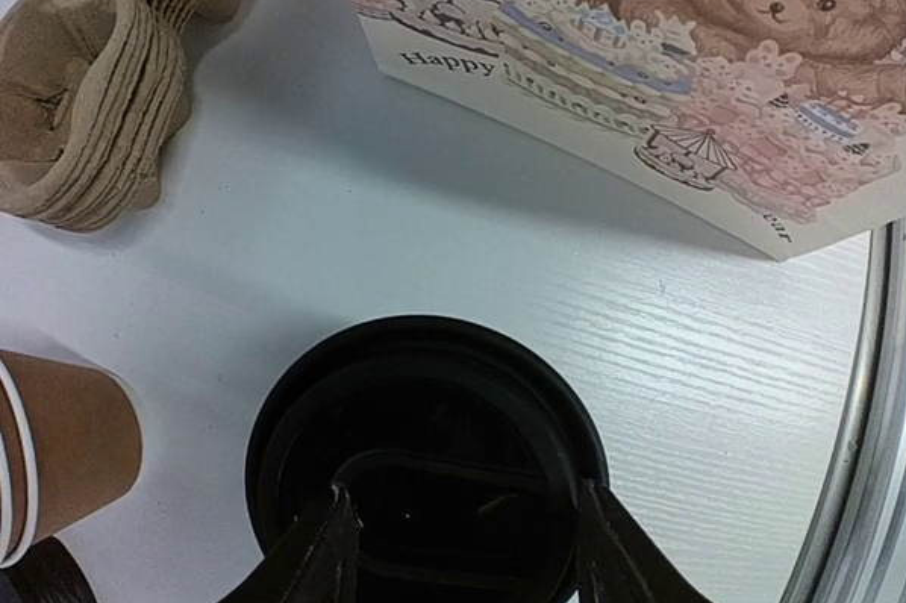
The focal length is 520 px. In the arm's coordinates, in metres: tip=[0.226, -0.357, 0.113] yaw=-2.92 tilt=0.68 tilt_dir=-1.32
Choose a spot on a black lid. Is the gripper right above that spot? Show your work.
Black lid: pixel (459, 443)
Where the gripper would land: (469, 505)
Gap right in the picture ≈ -0.002 m
Gap up in the picture ≈ 0.014 m
Picture right, in the arm's axes = (cos(yaw), sin(yaw)) = (cos(-2.92), sin(-2.92)) = (-0.976, -0.220)
Picture up, in the arm's axes = (-sin(yaw), cos(yaw)) = (0.220, -0.976)
Move = gap right * picture right + gap up * picture up = -0.002 * (-0.976, -0.220) + 0.014 * (0.220, -0.976) = (0.005, -0.013) m
Target = tip + move = (0.226, -0.357) + (0.005, -0.013) = (0.231, -0.370) m
Length of the move = sqrt(0.005^2 + (-0.013)^2) = 0.014 m
Lined up (within 0.02 m)? 0.014 < 0.02, so yes
